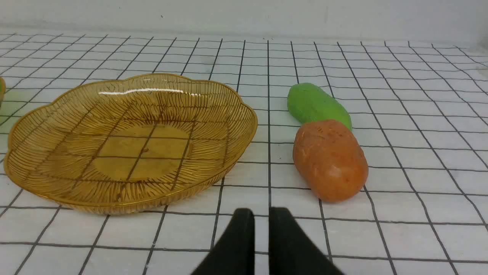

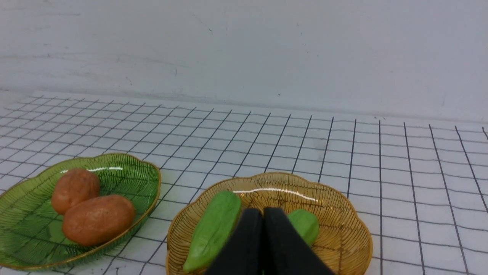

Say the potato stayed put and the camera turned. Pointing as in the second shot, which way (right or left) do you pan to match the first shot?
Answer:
Left
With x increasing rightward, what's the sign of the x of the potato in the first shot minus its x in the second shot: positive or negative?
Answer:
Positive
